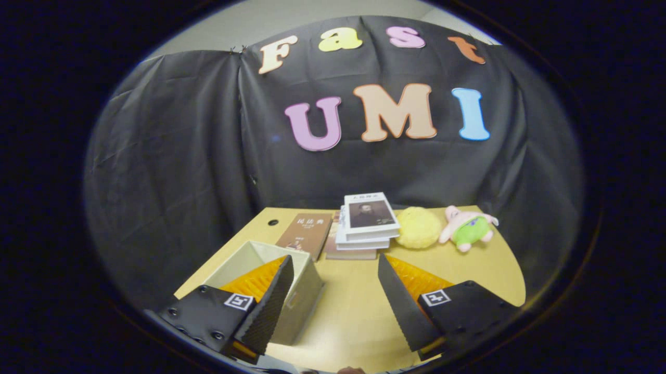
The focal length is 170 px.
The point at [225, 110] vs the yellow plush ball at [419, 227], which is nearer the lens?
the yellow plush ball at [419, 227]

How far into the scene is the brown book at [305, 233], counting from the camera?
627 mm

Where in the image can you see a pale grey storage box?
[307, 291]

